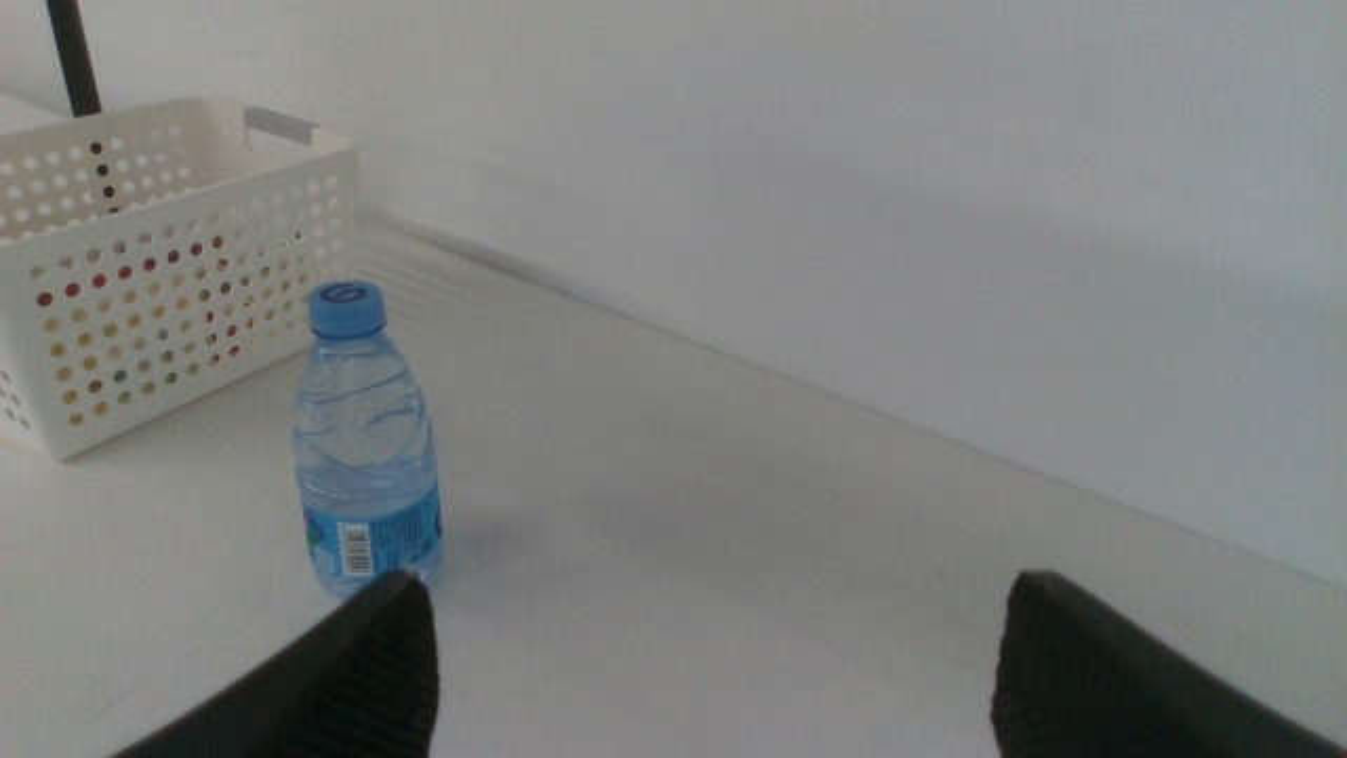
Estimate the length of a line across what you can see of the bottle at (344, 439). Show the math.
True span ≈ 6.3 cm
Edges: (293, 448), (432, 425)
Span in pixels = √((432 - 293)² + (448 - 425)²) = 141 px
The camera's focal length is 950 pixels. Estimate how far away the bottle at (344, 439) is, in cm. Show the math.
Depth = focal length · true span / span in pixels = 950 · 6.3 / 141 = 42.4 cm
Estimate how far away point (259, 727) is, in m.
0.08
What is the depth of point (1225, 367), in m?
0.54
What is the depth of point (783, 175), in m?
0.65
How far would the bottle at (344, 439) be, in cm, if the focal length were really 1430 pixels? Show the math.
Depth = focal length · true span / span in pixels = 1430 · 6.3 / 141 = 63.9 cm
